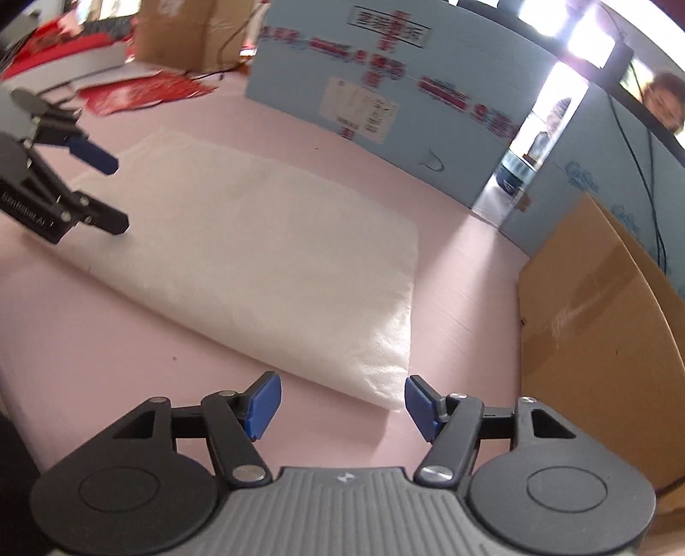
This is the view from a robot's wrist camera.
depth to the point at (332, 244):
284 mm.
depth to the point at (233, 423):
77 mm.
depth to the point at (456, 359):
244 mm.
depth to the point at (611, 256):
176 mm.
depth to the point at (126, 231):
213 mm.
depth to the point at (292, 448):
162 mm.
